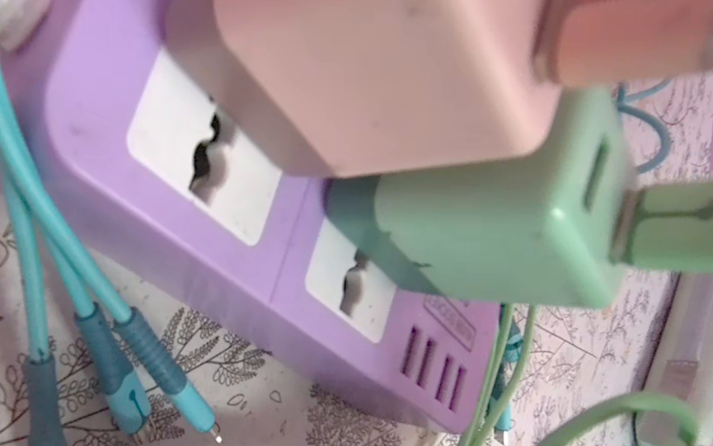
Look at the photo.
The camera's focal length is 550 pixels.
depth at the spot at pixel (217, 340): 5.5 inches.
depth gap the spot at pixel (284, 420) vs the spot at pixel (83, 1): 3.2 inches.
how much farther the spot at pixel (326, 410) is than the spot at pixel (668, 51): 3.9 inches.
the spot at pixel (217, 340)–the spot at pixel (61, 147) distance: 3.0 inches.
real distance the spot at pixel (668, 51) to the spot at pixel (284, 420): 4.8 inches.
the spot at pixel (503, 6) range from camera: 3.1 inches.
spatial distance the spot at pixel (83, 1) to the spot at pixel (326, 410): 5.3 inches.
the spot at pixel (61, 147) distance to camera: 3.0 inches.
